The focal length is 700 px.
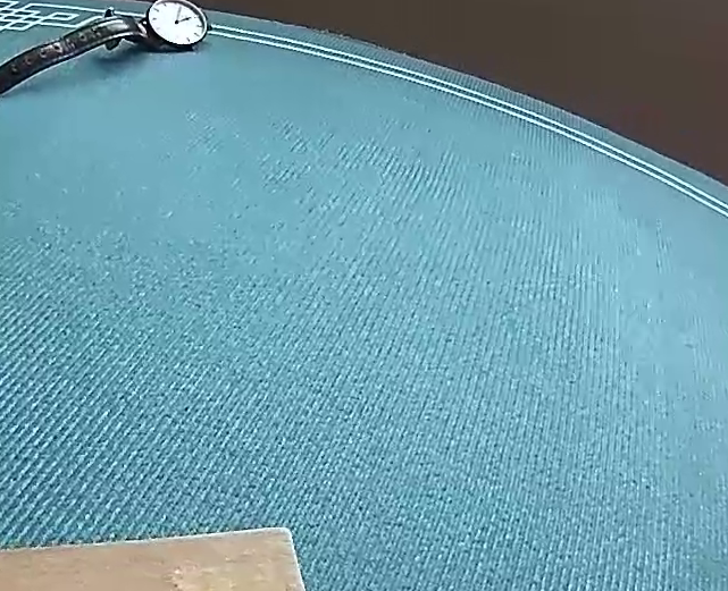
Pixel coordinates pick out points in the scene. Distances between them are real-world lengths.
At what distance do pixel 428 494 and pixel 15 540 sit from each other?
91mm

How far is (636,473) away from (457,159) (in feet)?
0.50

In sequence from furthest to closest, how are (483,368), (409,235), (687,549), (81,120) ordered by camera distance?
(81,120)
(409,235)
(483,368)
(687,549)

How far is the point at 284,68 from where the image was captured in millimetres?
330

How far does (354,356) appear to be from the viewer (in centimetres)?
18.2

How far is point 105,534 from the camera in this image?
126 mm

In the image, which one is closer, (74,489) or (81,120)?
(74,489)

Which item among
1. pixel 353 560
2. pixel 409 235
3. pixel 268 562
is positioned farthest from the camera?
pixel 409 235

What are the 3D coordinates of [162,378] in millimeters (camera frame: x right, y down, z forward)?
(-48, 20, 161)

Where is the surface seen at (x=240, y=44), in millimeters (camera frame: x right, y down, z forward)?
(-57, -133, 348)

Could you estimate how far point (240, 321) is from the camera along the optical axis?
18.3cm

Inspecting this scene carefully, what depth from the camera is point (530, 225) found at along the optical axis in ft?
0.85

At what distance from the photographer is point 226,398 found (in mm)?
161

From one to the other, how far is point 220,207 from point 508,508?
0.13 metres

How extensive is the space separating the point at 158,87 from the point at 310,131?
71mm

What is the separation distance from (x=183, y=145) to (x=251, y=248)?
0.222 ft

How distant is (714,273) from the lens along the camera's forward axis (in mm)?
281

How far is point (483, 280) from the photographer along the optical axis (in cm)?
22.4

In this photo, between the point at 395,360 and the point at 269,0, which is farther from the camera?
the point at 269,0

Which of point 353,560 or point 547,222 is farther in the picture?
point 547,222

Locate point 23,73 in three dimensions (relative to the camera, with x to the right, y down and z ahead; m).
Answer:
(-0.139, -0.104, 0.270)

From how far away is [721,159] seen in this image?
1.677 ft

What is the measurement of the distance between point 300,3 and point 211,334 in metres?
0.44
